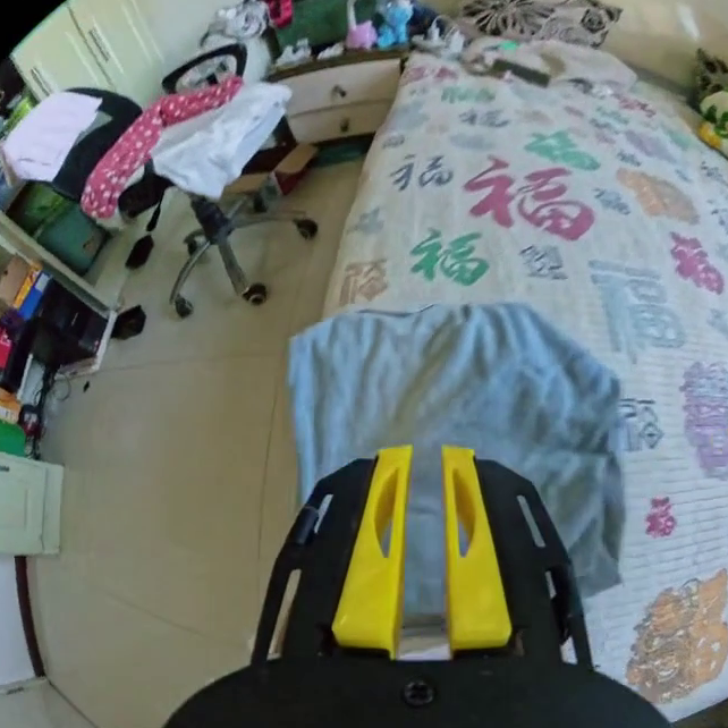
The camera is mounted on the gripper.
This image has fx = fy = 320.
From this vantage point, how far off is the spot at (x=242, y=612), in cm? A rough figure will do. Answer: 83
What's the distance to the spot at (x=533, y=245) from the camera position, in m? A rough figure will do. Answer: 0.47
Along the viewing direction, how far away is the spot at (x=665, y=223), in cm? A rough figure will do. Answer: 44
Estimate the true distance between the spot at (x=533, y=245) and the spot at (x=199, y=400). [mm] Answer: 1210
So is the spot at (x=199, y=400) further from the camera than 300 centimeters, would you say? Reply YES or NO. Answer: NO
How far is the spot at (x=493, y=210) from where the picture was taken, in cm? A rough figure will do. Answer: 52
